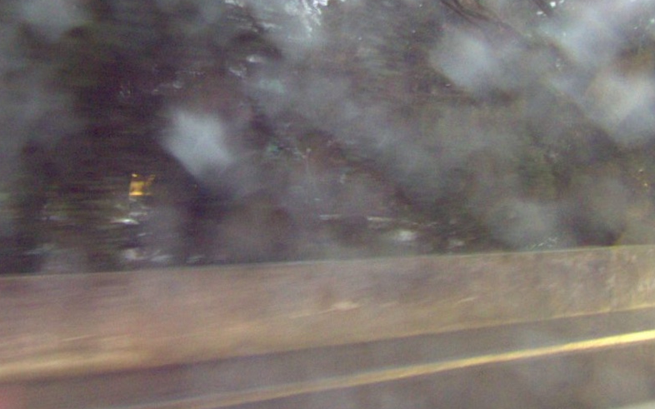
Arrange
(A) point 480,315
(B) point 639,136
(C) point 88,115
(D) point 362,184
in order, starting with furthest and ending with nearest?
(B) point 639,136, (D) point 362,184, (A) point 480,315, (C) point 88,115

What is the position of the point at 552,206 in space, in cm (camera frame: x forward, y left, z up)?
(1171, -304, -3)

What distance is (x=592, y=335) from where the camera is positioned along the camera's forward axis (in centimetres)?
915

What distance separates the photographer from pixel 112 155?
7675mm

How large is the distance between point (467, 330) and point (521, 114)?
5.29 m

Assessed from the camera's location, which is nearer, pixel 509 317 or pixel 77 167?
pixel 77 167

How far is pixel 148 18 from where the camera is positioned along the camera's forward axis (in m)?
7.32

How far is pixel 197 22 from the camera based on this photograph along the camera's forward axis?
7.74 meters

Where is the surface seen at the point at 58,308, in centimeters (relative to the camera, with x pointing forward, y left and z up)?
(640, 214, -80)

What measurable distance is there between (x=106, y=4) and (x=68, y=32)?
0.42 meters

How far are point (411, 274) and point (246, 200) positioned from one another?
1.90m

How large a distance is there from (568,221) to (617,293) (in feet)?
7.07

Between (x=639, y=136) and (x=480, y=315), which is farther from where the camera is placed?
(x=639, y=136)

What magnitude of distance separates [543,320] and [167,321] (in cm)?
497

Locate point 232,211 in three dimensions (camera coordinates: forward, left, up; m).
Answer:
(8.77, 1.02, -0.08)

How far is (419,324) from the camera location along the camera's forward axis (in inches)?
350

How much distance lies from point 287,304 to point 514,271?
3.22m

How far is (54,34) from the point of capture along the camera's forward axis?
278 inches

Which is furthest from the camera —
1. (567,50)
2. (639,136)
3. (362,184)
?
(567,50)

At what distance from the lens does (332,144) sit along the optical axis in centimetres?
988

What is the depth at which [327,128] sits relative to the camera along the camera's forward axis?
9752 millimetres

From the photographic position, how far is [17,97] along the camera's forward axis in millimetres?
7253

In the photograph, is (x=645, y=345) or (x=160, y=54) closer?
(x=160, y=54)
